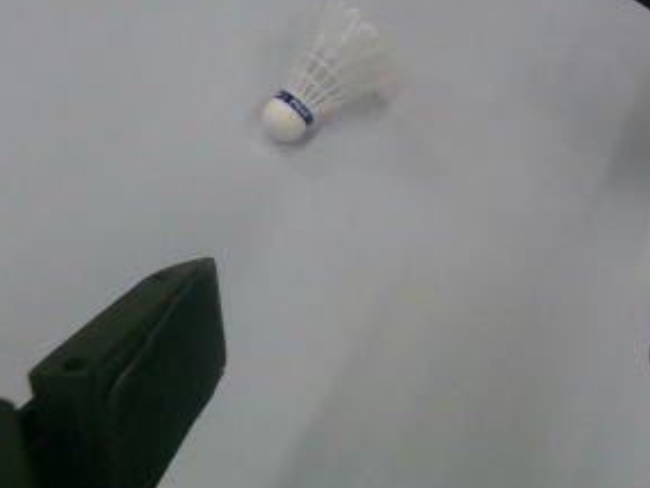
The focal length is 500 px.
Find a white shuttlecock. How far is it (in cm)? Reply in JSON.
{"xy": [338, 71], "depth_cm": 28.3}
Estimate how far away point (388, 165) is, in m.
0.31
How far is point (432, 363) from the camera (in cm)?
26.5
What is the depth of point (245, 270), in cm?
26.0
